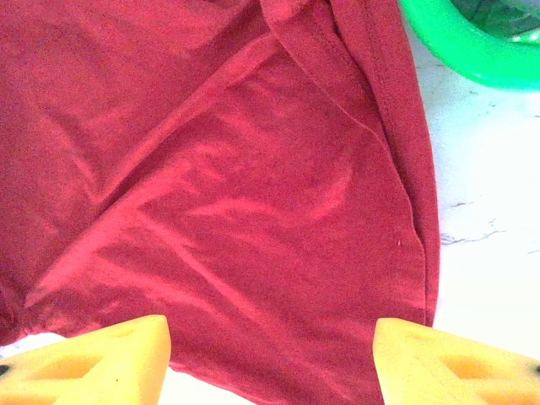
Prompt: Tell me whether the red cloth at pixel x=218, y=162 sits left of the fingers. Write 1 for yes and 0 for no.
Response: 1

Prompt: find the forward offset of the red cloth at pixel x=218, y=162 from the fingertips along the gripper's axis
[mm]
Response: 199

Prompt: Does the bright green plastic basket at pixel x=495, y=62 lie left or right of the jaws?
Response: right

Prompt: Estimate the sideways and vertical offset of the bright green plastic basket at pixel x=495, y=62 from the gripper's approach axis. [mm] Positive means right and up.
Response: 90, 69

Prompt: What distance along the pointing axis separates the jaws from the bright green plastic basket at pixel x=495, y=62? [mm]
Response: 76

